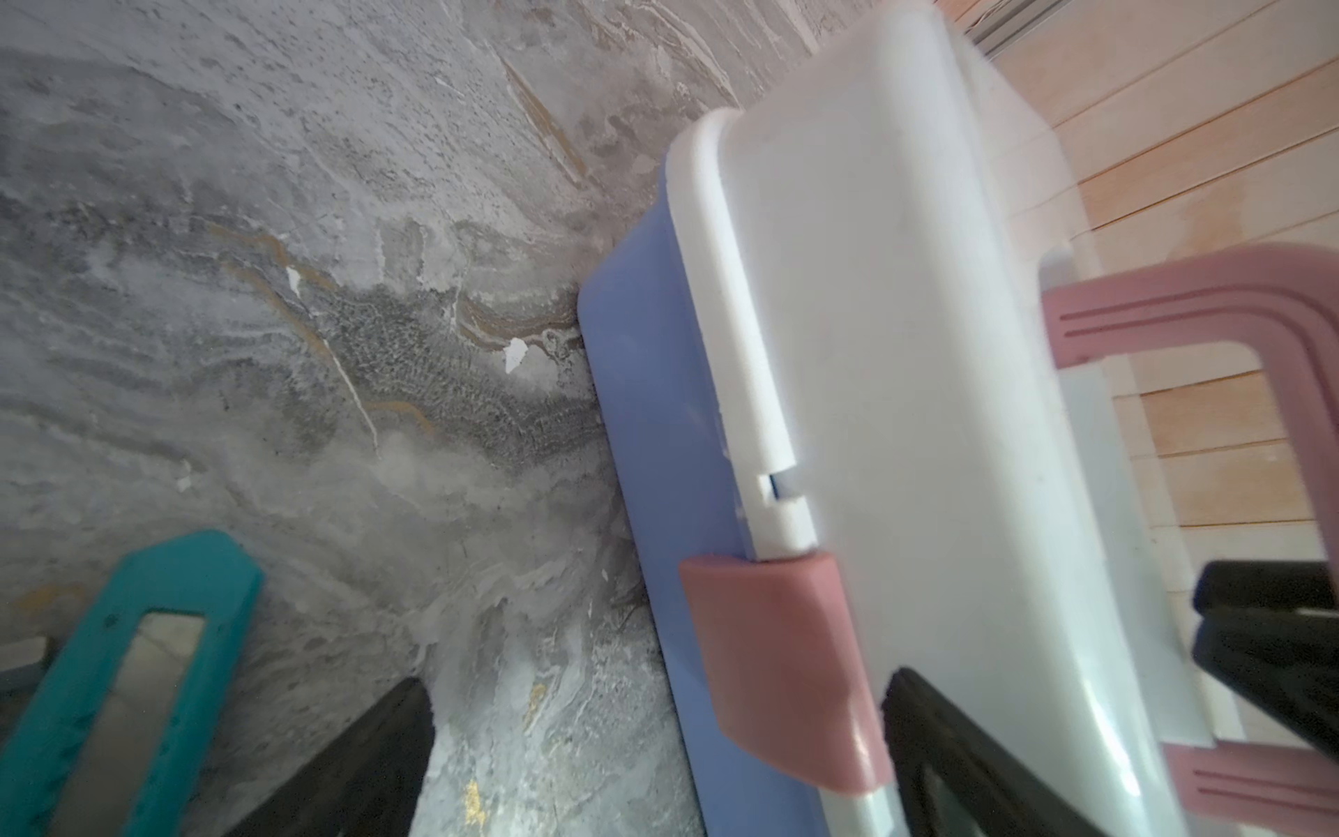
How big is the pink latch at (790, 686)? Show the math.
Physical size ≈ 5.3 cm
Edges: (759, 562), (815, 787)
Size in pixels = √((815 − 759)² + (787 − 562)²) = 232 px
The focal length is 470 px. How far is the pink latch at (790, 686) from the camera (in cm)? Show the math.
Distance from the camera = focal length × physical size ÷ size in pixels = 470 × 5.3 ÷ 232 = 10.7 cm
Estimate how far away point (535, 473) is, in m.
0.160
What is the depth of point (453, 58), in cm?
17.2
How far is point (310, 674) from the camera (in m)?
0.115
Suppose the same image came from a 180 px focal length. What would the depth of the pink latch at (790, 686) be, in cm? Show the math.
Distance from the camera = focal length × physical size ÷ size in pixels = 180 × 5.3 ÷ 232 = 4.1 cm
